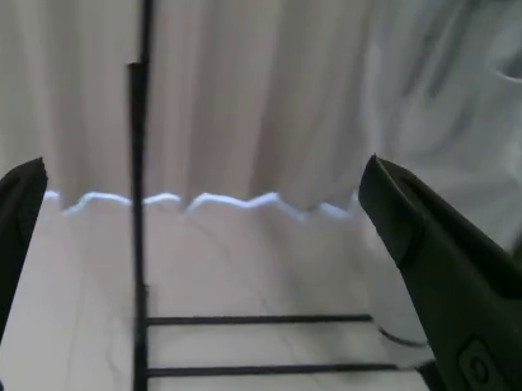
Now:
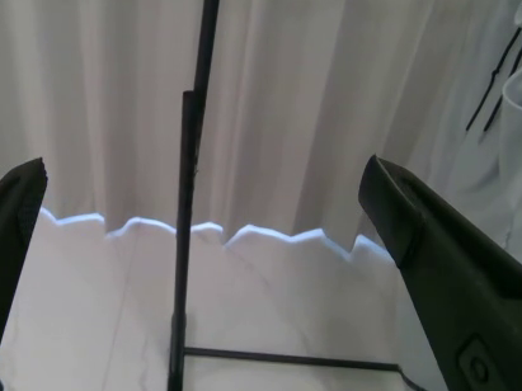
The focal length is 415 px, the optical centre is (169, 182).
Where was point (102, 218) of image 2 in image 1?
[56, 196]
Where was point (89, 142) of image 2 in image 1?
[37, 119]
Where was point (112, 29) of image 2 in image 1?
out of view
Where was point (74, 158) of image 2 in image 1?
[22, 135]
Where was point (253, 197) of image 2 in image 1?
[208, 165]
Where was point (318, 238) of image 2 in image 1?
[272, 201]
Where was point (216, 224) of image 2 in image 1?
[172, 194]
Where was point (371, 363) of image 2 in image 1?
[325, 316]
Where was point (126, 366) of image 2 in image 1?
[91, 341]
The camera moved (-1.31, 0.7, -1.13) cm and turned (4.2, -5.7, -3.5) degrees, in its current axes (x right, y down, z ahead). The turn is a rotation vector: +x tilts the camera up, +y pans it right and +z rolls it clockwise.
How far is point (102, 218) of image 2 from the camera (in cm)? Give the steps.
Same point in image 1: (56, 196)
Lens distortion: small
With the camera's turn undone = (56, 196) rotated by (-4.2, 5.7, 3.5) degrees = (97, 220)
Disparity in x = 97 − 102 = -5 px, too small to triangulate
Depth by eye ≈ 152.1 cm
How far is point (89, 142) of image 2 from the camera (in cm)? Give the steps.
Same point in image 1: (37, 119)
Lens distortion: small
With the camera's turn undone = (37, 119) rotated by (-4.2, 5.7, 3.5) degrees = (85, 145)
Disparity in x = 85 − 89 = -4 px, too small to triangulate
Depth by eye ≈ 137.3 cm
